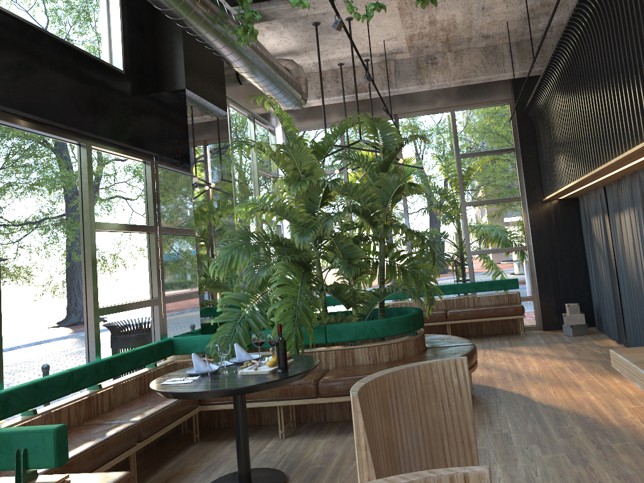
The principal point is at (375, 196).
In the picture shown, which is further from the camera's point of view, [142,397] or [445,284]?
[445,284]

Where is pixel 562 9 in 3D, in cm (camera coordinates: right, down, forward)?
(251, -251, 749)

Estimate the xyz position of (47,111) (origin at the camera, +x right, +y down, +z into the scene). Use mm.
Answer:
(-2367, -615, 4031)

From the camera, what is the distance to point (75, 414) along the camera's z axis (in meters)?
3.90

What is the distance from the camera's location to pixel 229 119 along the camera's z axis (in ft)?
25.1

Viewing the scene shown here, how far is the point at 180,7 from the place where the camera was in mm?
4410

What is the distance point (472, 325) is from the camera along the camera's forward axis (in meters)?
8.94

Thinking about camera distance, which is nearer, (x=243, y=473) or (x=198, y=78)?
(x=243, y=473)

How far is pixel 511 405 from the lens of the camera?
193 inches

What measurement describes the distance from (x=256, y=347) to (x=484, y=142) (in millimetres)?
5616

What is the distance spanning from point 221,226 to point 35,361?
246 cm

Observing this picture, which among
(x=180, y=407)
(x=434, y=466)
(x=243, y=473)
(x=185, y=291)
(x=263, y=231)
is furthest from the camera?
(x=263, y=231)

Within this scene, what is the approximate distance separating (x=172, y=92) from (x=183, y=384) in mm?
3204

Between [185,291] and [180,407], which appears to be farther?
[185,291]

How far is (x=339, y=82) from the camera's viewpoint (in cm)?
890

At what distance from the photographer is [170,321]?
17.7 ft

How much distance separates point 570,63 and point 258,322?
4273 mm

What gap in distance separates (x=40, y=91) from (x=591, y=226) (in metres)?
6.89

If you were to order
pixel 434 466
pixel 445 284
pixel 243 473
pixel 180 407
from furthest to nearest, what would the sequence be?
pixel 445 284
pixel 180 407
pixel 243 473
pixel 434 466

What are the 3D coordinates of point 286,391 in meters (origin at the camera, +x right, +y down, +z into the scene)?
(-0.72, 1.59, 4.57)

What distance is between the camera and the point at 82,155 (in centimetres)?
456

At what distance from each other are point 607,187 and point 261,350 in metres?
4.65

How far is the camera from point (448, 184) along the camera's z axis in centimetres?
938
